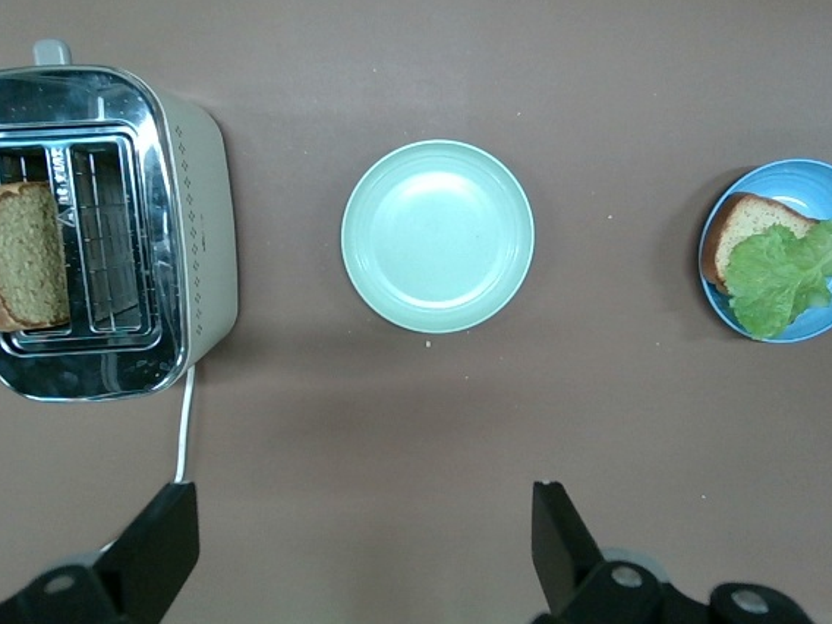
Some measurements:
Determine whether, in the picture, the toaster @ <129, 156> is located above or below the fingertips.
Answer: The toaster @ <129, 156> appears above the fingertips in the picture.
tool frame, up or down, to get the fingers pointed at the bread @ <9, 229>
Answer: For pointing at the bread @ <9, 229>, the required vertical shift in the gripper frame is up.
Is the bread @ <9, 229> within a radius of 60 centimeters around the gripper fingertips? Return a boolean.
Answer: True
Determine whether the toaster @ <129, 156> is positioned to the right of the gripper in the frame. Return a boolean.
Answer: False
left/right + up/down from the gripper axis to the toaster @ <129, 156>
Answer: You'd move 18.7 centimeters to the left and 12.9 centimeters up.
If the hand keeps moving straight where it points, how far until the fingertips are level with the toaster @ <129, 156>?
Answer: It's 25.3 centimeters.
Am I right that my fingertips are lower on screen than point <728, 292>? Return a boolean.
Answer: True.
